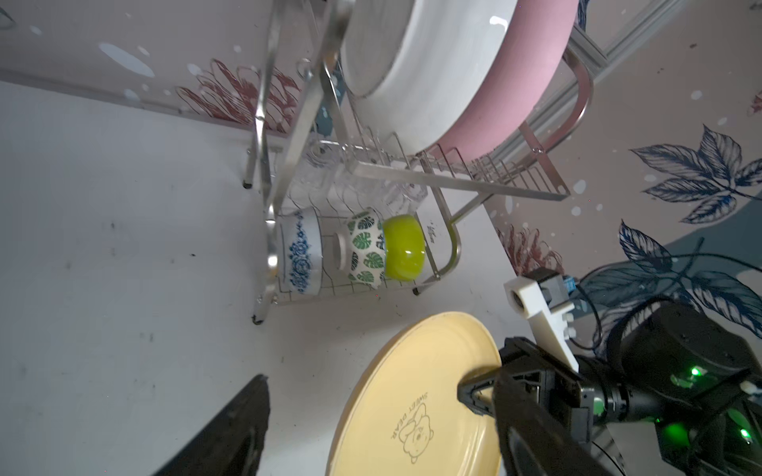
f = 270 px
Does hugging the right side of the frame give less or more clearance from the pink plate located at x=530, y=53 than hugging the left side?

Less

Is the pink plate located at x=530, y=53 closer to the image's right edge than to its left edge?

Yes

